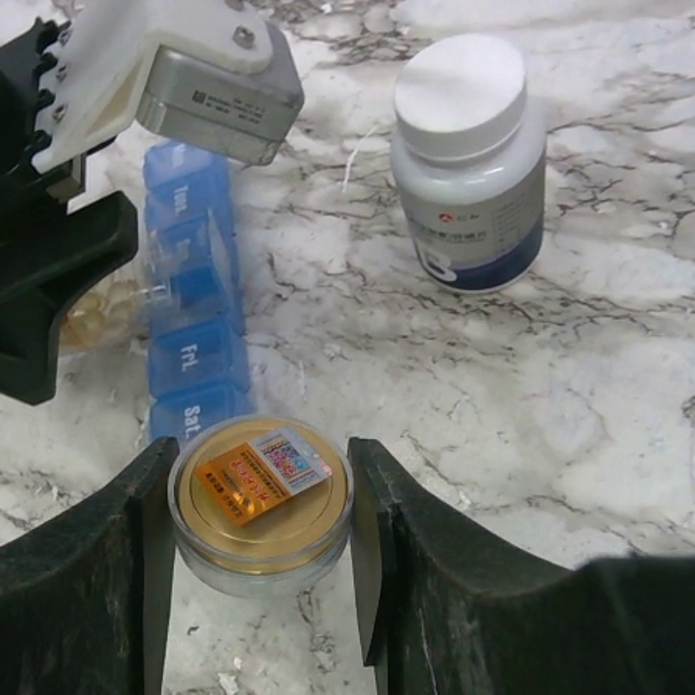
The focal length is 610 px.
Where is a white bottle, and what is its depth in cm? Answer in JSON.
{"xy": [469, 143], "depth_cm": 17.7}
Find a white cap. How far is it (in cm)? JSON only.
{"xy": [463, 89], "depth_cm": 17.8}
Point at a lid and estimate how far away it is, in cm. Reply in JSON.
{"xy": [293, 534], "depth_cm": 12.3}
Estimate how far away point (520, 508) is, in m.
0.211
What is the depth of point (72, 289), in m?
0.190
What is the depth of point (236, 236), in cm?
30.2
